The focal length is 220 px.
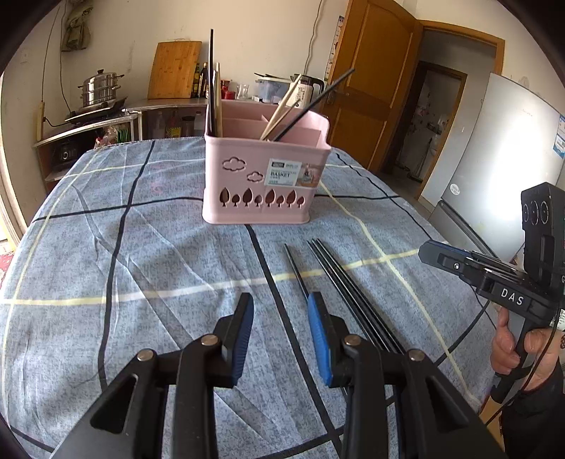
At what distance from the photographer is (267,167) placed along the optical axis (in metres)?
0.230

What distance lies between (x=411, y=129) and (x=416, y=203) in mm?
1346

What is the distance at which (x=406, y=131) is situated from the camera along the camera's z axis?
258.3 centimetres

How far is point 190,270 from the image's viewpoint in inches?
7.82

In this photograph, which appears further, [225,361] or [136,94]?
[136,94]

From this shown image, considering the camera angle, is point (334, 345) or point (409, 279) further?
point (409, 279)

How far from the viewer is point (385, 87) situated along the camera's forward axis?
1.213 metres

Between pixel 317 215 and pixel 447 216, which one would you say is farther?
pixel 447 216

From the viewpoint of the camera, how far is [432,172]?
220.9 cm

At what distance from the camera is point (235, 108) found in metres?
0.247

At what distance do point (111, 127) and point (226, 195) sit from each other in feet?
3.778

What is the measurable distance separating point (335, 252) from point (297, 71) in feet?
5.459

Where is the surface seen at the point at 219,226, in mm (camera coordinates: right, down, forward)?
(-73, -20, 257)

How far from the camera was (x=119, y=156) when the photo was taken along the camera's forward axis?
0.358 m

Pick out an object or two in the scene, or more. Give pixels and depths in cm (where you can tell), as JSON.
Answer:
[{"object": "wooden door", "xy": [371, 88], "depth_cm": 119.7}, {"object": "fridge", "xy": [501, 159]}, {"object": "steel pot", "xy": [100, 88]}, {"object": "pink utensil basket", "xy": [263, 184], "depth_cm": 24.5}]

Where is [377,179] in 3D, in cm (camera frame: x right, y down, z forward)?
(25.2, -16.2, 50.1)

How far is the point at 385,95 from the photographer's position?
126.7cm

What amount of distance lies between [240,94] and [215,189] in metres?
1.389
